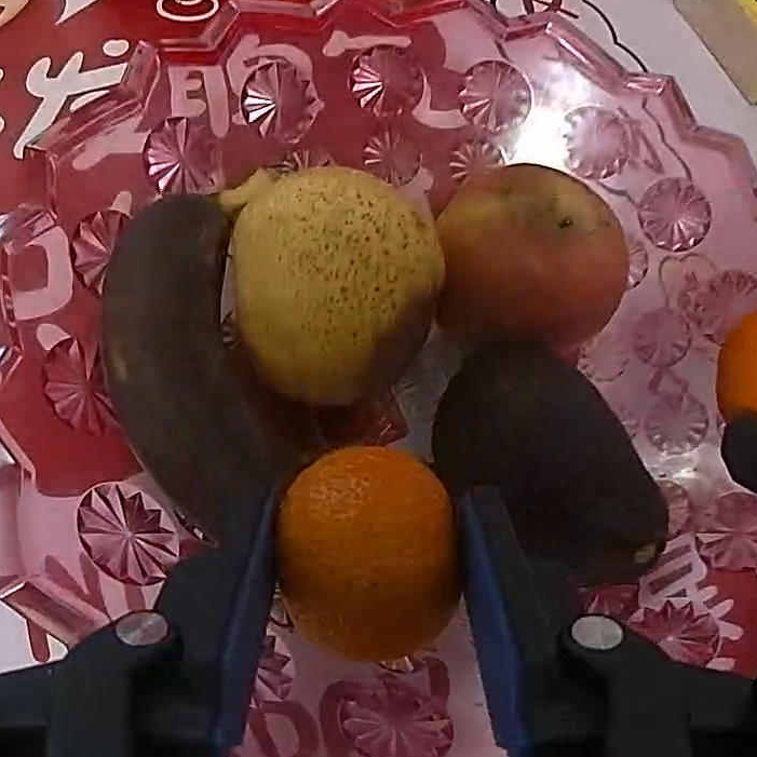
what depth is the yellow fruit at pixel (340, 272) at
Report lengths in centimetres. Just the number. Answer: 16.8
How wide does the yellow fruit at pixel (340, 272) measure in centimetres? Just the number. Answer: 5.6
